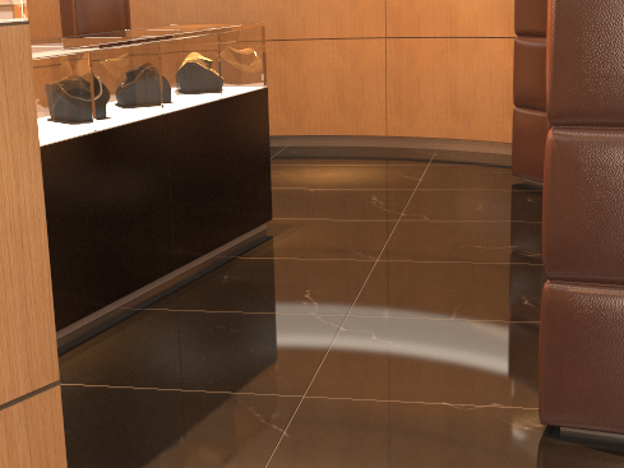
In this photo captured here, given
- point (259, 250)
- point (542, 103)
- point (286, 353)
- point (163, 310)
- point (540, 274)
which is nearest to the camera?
point (286, 353)

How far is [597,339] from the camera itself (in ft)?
11.8

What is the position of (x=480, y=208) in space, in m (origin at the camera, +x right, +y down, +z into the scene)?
(1.06, -0.16, 7.25)

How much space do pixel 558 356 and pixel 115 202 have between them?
231 centimetres

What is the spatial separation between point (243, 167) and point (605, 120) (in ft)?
10.6

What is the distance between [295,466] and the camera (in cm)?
353

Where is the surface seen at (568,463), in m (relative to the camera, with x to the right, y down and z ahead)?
(0.79, 0.71, 3.52)

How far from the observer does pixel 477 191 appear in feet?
25.5

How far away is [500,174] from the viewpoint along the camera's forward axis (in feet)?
27.6

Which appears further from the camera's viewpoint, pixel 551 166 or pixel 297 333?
pixel 297 333

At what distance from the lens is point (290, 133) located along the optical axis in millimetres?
9998

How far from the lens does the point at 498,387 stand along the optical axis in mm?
4170

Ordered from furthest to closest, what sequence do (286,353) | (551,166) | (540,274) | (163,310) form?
1. (540,274)
2. (163,310)
3. (286,353)
4. (551,166)

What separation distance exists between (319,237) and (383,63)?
136 inches

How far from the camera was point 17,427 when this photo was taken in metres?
1.56

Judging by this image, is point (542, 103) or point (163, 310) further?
point (542, 103)

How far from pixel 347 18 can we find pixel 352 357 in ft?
18.5

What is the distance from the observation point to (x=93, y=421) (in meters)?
3.92

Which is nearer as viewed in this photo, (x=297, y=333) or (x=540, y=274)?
(x=297, y=333)

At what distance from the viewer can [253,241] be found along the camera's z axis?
6.53 meters

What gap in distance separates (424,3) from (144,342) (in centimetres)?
543

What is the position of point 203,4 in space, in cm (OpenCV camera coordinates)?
(-94, -198, 977)

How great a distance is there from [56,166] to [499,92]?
17.1 ft
